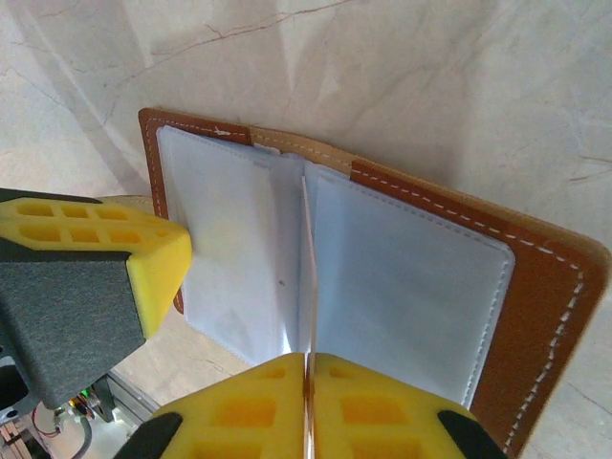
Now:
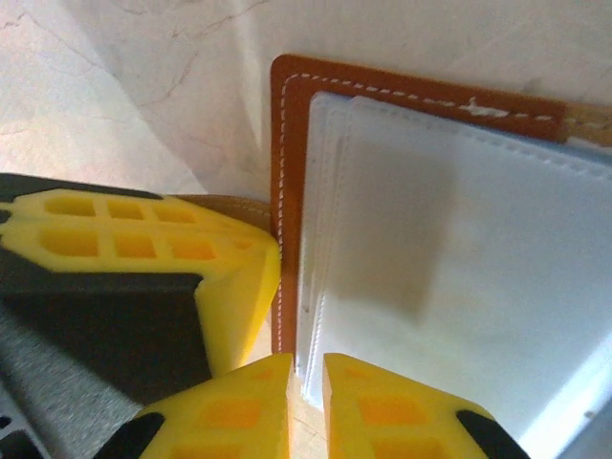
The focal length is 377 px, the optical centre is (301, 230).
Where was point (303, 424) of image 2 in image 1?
[212, 368]
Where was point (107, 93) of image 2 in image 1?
[67, 122]
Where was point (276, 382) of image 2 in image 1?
on the gripper
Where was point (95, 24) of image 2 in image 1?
[57, 76]
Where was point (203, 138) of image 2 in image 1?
[126, 151]
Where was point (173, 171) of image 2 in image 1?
[111, 176]
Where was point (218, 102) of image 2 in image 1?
[132, 128]
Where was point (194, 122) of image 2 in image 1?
[120, 141]
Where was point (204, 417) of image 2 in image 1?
on the gripper
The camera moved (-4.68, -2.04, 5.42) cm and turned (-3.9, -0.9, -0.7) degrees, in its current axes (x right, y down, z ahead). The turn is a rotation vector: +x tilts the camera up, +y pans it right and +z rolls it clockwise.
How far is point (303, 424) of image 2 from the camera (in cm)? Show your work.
Match in image 1: (212, 368)
Lens distortion: small
With the camera's turn undone = (212, 368) rotated by (3.9, 0.9, 0.7) degrees = (219, 338)
Shift in y = 338 - 424 = -86 px
Pixels from centre = 338 - 230 = 108 px
Depth = (focal length · move down - pixels from centre · move ahead) / shift = (377 · (-2.04) - 108 · 5.42) / (-86) = (-769.08 - 585.36) / (-86) = -1354.44 / (-86) = 15.7 cm
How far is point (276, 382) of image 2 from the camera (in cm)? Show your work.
Match in image 1: it moves with the camera, so can't triangulate
Depth by eye ≈ 7.4 cm
